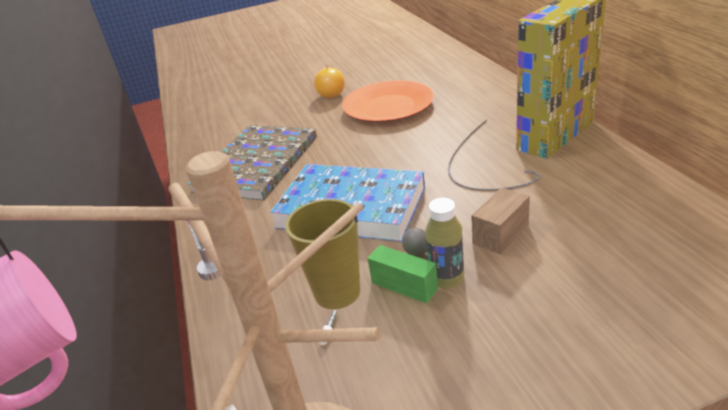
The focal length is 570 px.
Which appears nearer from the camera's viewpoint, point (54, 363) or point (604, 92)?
point (54, 363)

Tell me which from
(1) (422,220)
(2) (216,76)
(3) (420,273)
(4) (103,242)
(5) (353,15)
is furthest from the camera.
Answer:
(5) (353,15)

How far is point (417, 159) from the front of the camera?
1.014 metres

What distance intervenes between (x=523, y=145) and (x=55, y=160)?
792mm

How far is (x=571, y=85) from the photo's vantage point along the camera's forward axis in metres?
0.931

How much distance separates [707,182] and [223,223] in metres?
0.901

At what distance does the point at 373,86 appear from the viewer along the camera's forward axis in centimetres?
126.4

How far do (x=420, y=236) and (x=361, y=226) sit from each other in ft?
0.341

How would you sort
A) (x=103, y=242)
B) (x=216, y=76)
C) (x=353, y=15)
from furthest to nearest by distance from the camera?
(x=353, y=15) > (x=216, y=76) > (x=103, y=242)

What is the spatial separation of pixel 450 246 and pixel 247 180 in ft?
1.433

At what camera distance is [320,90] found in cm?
125.6

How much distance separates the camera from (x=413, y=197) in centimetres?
88.3

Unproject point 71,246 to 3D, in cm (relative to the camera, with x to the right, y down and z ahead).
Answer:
(-46.3, 6.5, 90.5)

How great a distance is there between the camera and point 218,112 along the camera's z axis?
51.33 inches

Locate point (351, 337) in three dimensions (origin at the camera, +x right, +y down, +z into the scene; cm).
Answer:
(-0.9, 9.4, 40.9)

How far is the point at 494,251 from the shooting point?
0.784 meters

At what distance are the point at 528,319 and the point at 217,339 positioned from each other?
1.256 ft

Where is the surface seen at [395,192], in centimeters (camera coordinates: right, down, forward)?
(4.8, -1.9, 88.1)

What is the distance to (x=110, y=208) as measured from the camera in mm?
360

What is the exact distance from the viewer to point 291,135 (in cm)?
111.5

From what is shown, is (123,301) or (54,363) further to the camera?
(123,301)

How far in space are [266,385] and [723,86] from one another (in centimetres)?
82.6
